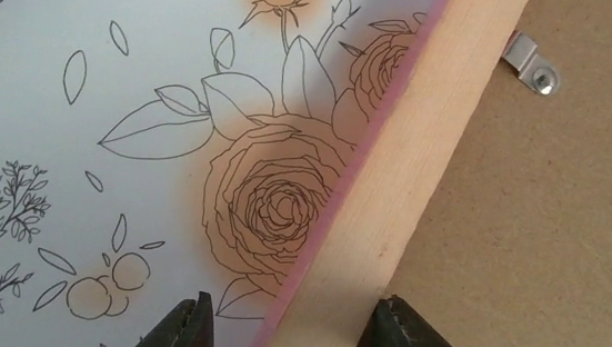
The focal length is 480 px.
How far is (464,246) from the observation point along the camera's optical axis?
0.344 ft

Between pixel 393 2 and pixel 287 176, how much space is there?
5.0 centimetres

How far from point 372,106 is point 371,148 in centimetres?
2.3

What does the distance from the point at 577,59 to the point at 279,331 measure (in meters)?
0.090

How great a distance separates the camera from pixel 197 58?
110 millimetres

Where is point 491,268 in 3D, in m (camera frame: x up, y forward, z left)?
(-0.020, 0.105, -0.039)

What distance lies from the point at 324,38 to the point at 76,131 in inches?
2.43

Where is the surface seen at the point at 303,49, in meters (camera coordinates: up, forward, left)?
(0.030, 0.114, 0.001)

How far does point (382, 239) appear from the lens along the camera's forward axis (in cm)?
9.2

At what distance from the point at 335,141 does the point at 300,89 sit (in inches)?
0.59

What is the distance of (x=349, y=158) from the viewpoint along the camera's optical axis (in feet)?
0.372

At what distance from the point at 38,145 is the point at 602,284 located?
12.8 centimetres

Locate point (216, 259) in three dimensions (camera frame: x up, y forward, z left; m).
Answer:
(-0.019, 0.108, 0.020)

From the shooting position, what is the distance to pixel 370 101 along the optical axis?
0.115 m

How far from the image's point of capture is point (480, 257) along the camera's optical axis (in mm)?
105

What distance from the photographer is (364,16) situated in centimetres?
11.6

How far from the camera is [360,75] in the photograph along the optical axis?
0.378ft

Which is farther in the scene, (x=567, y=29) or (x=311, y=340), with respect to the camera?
(x=567, y=29)

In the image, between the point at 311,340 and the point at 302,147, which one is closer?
the point at 311,340

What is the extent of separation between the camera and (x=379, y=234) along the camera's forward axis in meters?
0.093
